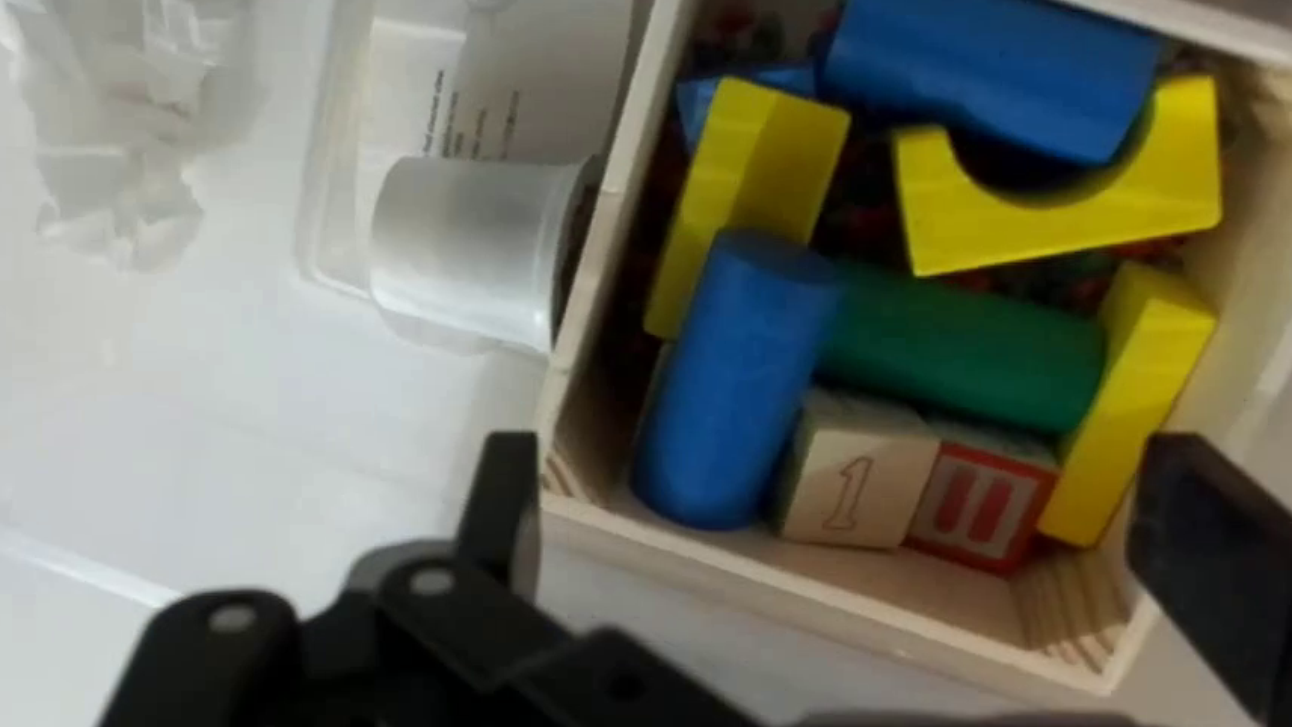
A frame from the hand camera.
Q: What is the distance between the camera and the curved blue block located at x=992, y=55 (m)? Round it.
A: Around 0.22 meters
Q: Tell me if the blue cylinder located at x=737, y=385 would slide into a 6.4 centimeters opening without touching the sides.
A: Yes
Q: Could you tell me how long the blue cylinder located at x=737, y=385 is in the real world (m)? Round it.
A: Around 0.06 meters
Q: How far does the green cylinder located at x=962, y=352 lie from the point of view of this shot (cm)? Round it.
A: Around 24 centimeters
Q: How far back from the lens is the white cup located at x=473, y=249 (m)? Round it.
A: Around 0.24 meters
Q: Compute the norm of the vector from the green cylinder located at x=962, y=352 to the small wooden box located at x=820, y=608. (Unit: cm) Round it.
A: Around 6 centimeters
